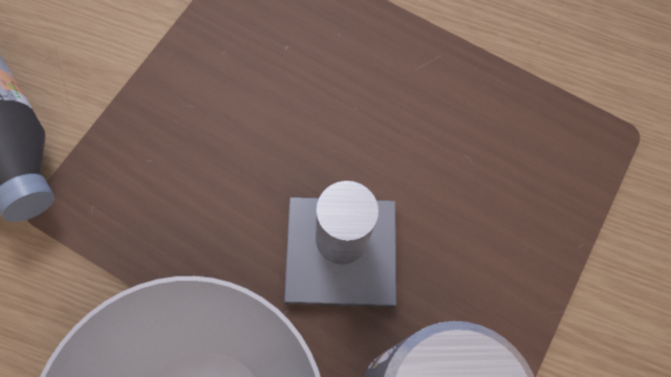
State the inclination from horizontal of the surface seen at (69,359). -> roughly 79°
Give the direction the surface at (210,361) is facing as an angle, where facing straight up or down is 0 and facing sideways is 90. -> roughly 0°
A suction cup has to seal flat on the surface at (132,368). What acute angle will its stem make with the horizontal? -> roughly 36°
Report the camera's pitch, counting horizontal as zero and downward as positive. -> roughly 71°
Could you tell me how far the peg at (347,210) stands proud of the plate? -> roughly 0.061 m
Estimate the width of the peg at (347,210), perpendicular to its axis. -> roughly 0.033 m
